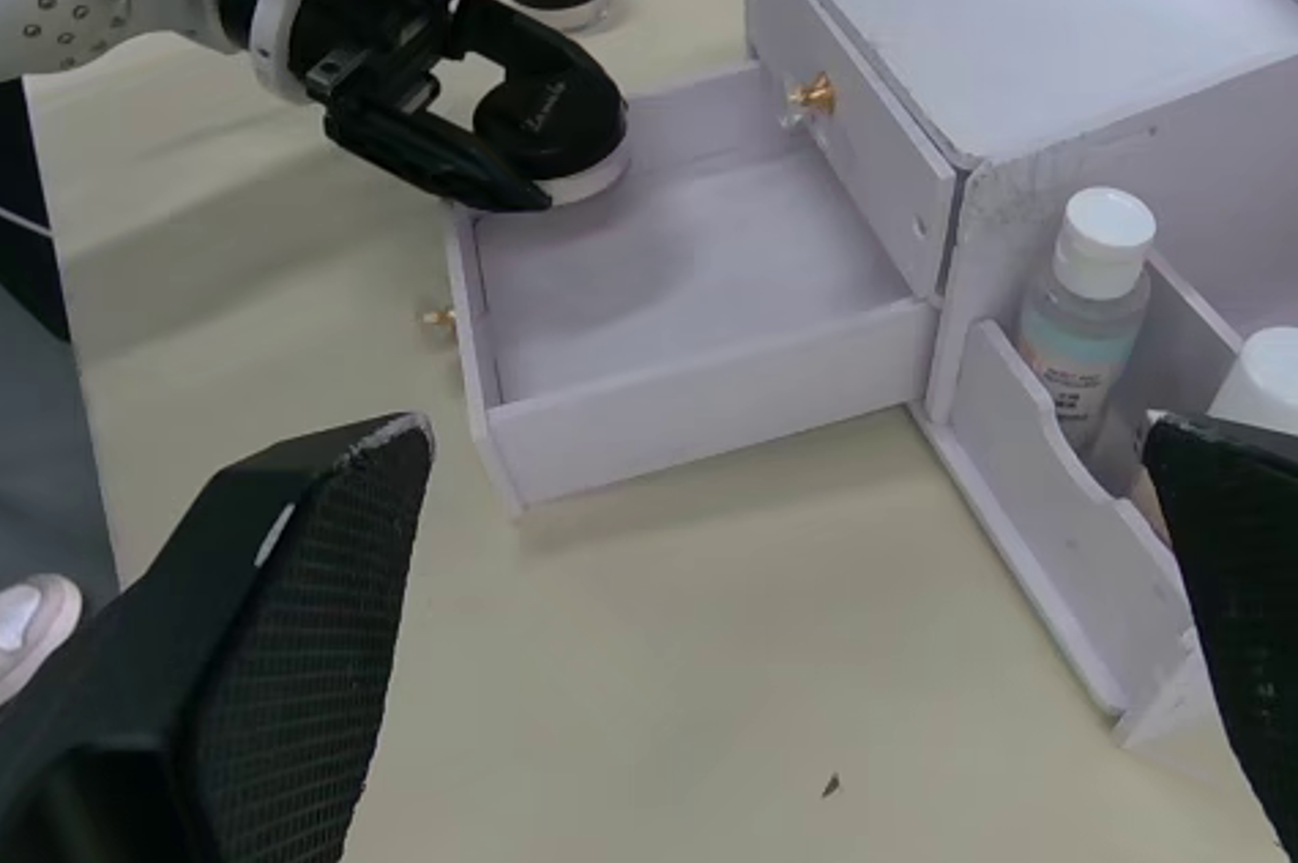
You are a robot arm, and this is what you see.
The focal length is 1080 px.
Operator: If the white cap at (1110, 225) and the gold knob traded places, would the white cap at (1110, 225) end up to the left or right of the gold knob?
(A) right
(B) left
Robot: (B)
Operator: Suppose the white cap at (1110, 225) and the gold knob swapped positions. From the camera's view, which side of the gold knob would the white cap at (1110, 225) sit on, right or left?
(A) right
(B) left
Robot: (B)
